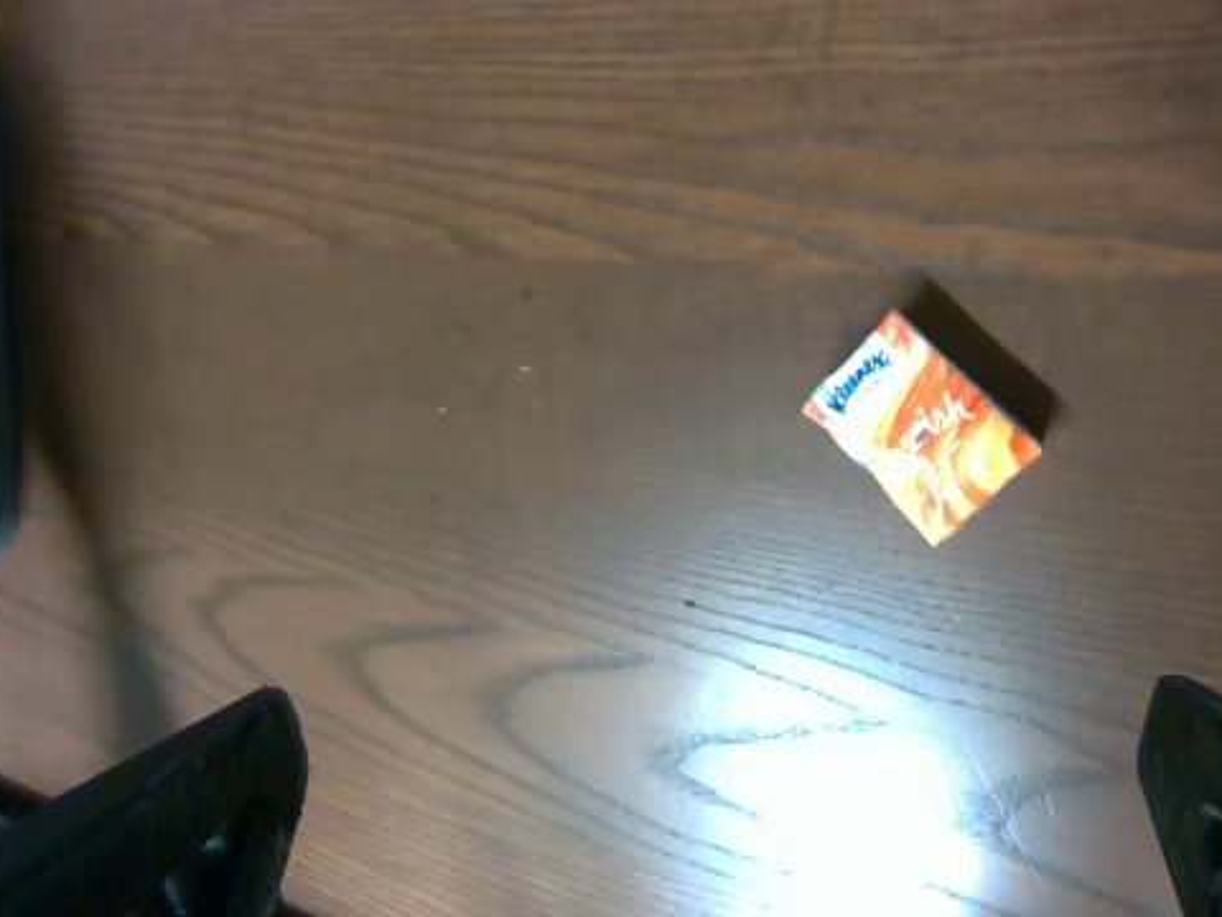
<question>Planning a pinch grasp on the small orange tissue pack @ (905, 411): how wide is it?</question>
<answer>4.7 centimetres.</answer>
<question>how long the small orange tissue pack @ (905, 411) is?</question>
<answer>7.0 centimetres.</answer>
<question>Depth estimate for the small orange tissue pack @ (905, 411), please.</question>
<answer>29.5 centimetres.</answer>
